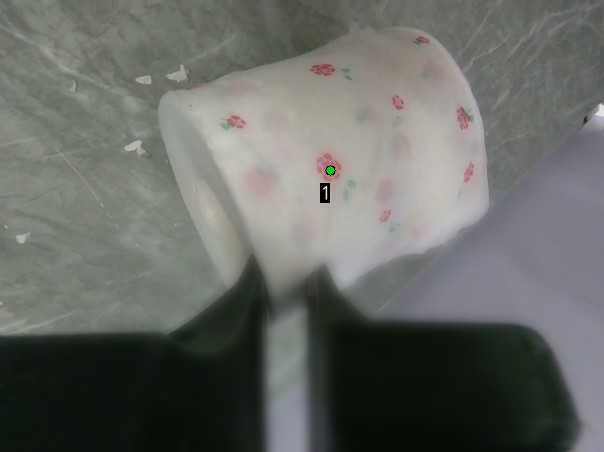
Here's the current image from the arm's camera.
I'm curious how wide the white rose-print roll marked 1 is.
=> 9.2 cm
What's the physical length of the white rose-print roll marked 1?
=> 14.1 cm
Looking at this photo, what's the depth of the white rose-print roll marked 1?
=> 12.9 cm
